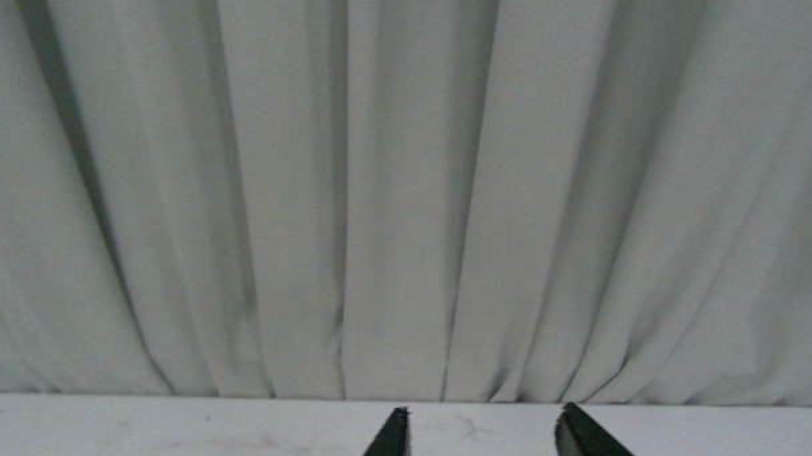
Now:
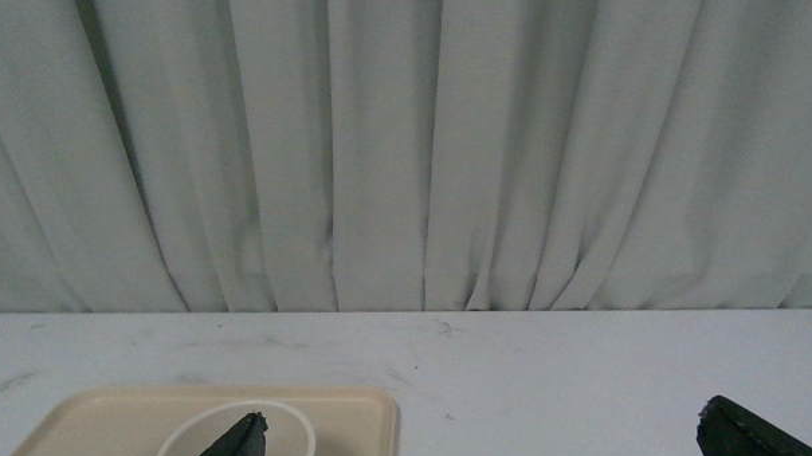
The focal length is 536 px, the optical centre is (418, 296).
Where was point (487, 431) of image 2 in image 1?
out of view
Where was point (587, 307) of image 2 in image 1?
[628, 402]
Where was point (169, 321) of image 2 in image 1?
[150, 408]
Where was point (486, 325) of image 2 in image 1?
[516, 424]
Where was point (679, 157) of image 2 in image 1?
[756, 253]
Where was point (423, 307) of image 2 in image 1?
[443, 398]
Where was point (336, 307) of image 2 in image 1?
[343, 396]
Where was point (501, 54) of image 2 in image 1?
[559, 138]
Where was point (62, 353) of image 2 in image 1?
[21, 453]
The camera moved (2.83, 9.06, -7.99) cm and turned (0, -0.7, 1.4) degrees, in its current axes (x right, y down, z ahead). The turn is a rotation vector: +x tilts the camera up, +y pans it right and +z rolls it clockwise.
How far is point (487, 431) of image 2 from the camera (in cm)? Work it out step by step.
Same point in image 1: out of view, so can't triangulate
Depth by eye ≈ 46.0 cm
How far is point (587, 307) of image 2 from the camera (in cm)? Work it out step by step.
Same point in image 1: (628, 402)
Lens distortion: small
With the camera's turn undone = (628, 402) rotated by (0, 0.7, -1.4) degrees = (638, 397)
Shift in y = 397 - 307 = 90 px
Pixels from centre = 397 - 296 = 101 px
Depth = (focal length × move down - pixels from centre × move ahead) / shift = (536 × 9.06 - 101 × (-7.99)) / 90 = (4856.16 - (-806.99)) / 90 = 5663.15 / 90 = 62.9 cm
